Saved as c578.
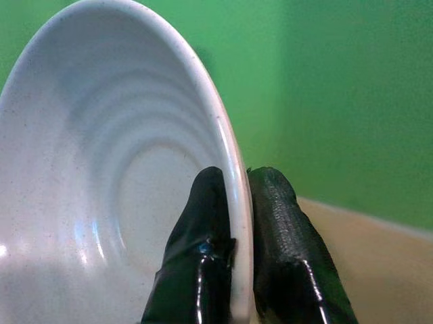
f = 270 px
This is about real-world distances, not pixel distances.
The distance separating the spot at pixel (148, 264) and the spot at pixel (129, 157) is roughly 5.5 cm.
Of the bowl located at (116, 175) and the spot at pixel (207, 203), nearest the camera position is the spot at pixel (207, 203).
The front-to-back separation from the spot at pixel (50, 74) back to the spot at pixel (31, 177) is 2.1 cm.
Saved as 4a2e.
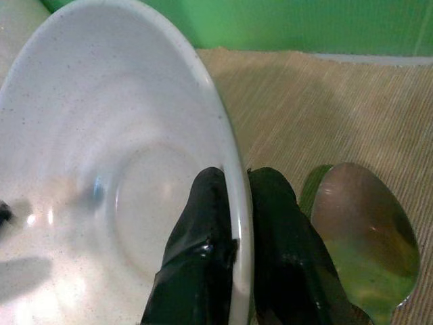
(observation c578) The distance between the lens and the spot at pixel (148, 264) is 13.4 cm.
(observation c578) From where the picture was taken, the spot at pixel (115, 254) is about 14.6 cm away.
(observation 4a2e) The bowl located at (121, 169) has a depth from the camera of 15.0 cm.
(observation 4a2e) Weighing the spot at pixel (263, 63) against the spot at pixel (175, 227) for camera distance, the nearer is the spot at pixel (175, 227).
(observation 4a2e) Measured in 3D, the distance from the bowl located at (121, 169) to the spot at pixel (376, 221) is 12.6 cm.
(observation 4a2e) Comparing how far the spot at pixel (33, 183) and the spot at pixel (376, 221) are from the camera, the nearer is the spot at pixel (376, 221).
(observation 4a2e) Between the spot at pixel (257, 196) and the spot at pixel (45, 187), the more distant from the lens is the spot at pixel (45, 187).
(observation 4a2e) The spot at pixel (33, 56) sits 12.6 cm from the camera.
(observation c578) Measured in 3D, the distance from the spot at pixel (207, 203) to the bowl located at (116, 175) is 9.4 cm.
